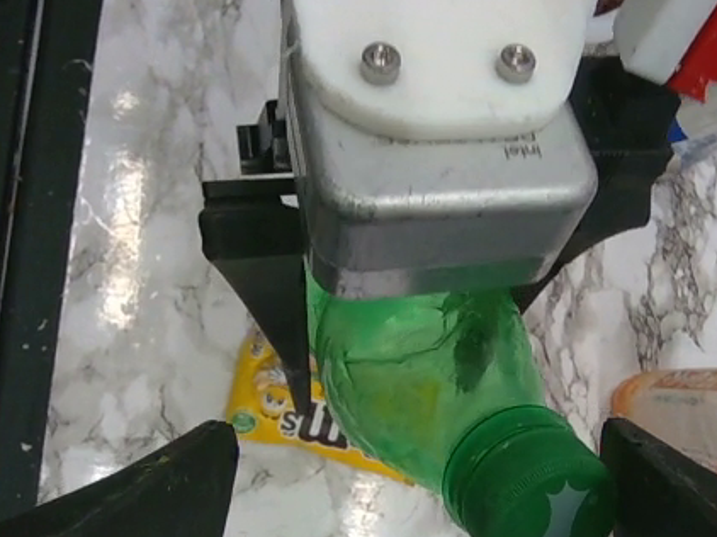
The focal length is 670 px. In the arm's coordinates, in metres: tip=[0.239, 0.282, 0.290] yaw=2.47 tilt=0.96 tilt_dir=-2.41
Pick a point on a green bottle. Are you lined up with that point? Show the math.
Green bottle: at (430, 379)
Going straight down, the gripper lands at: (413, 436)
Error right in the image ~ 0.004 m
Error up in the image ~ 0.012 m
Image right, in the arm's axes = (cos(yaw), sin(yaw)) = (cos(2.47), sin(2.47)) = (-0.783, 0.622)
Image up, in the arm's axes = (-sin(yaw), cos(yaw)) = (-0.622, -0.783)
Move = error right * image right + error up * image up = 0.004 * (-0.783, 0.622) + 0.012 * (-0.622, -0.783) = (-0.011, -0.007) m
New position = tip + move = (0.239, 0.282) + (-0.011, -0.007) = (0.228, 0.275) m
Length of the move = sqrt((-0.011)**2 + (-0.007)**2) = 0.013 m
Lined up (within 0.02 m)? 0.013 < 0.02, so yes
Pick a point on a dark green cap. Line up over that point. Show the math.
Dark green cap: at (529, 490)
Going straight down, the gripper lands at: (413, 436)
Error right in the image ~ 0.015 m
Error up in the image ~ -0.008 m
Image right, in the arm's axes = (cos(yaw), sin(yaw)) = (cos(2.47), sin(2.47)) = (-0.783, 0.622)
Image up, in the arm's axes = (-sin(yaw), cos(yaw)) = (-0.622, -0.783)
Move = error right * image right + error up * image up = 0.015 * (-0.783, 0.622) + (-0.008) * (-0.622, -0.783) = (-0.007, 0.016) m
New position = tip + move = (0.239, 0.282) + (-0.007, 0.016) = (0.232, 0.298) m
Length of the move = sqrt((-0.007)**2 + 0.016**2) = 0.017 m
Lined up before moving (within 0.02 m)? 0.017 < 0.02, so yes
